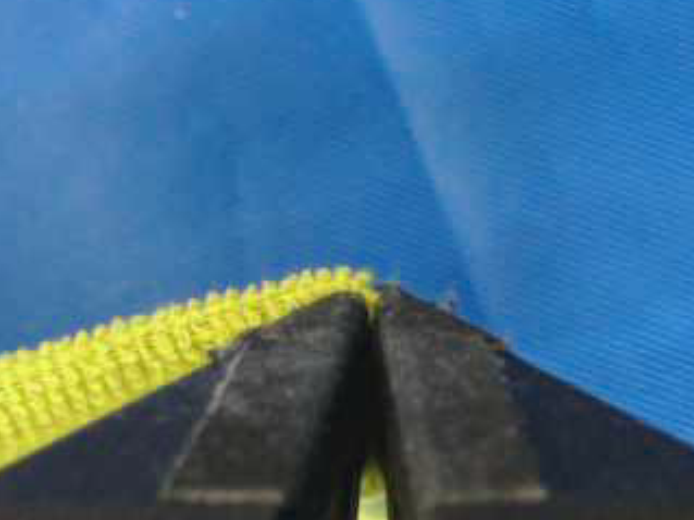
The distance from the camera to the point at x=544, y=310 comes out to 25.3cm.
Measured from the camera, the farther of the point at x=516, y=255 and the point at x=431, y=503 is the point at x=516, y=255.
The distance from the camera to the point at x=558, y=131 comes out to 26.0cm.
From where the picture was taken, the point at x=455, y=514 is about 8.5cm away.
